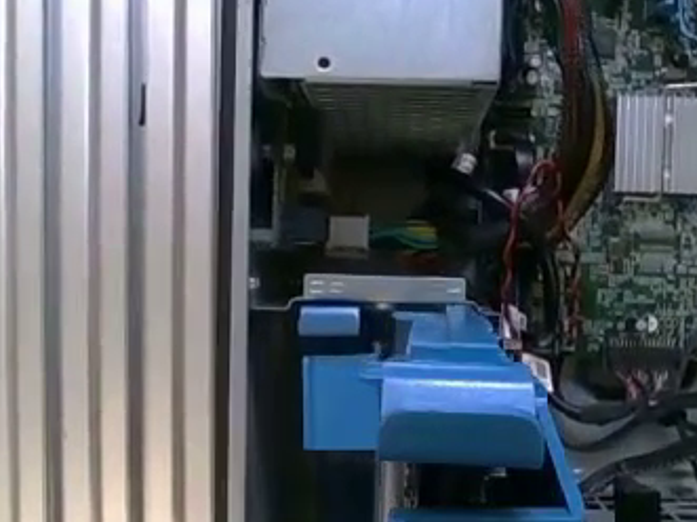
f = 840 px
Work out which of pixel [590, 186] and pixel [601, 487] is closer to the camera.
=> pixel [590, 186]
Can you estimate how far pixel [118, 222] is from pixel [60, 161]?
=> 3.9 cm
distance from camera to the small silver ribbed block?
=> 35.2 cm
